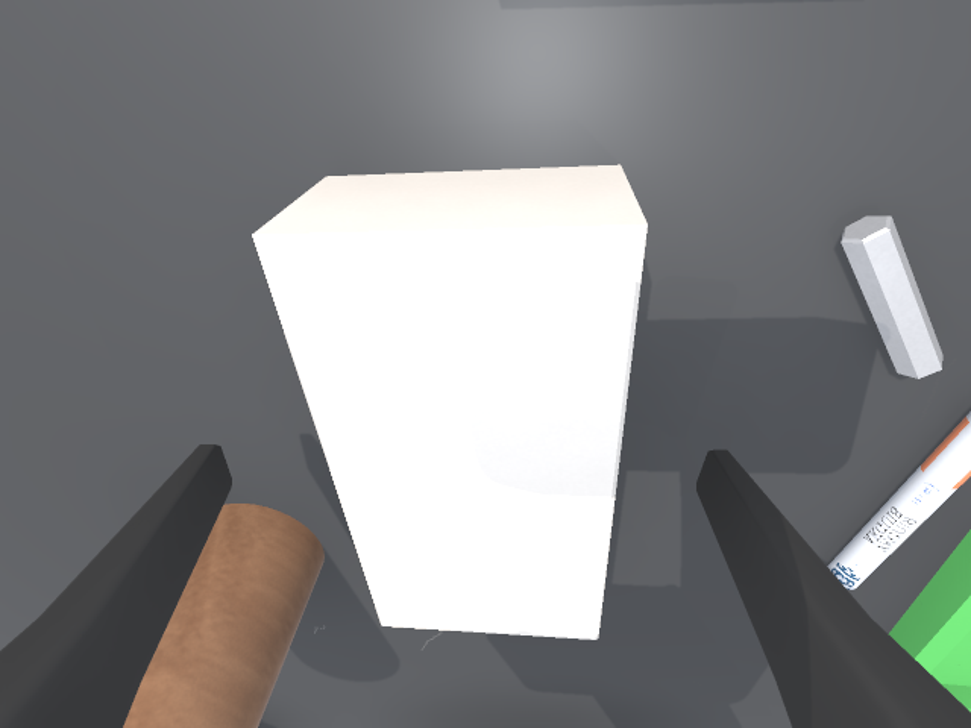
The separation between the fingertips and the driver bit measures 8.7 centimetres.
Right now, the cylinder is 7.8 centimetres from the gripper tips.
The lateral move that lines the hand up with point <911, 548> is 12.0 centimetres to the right.
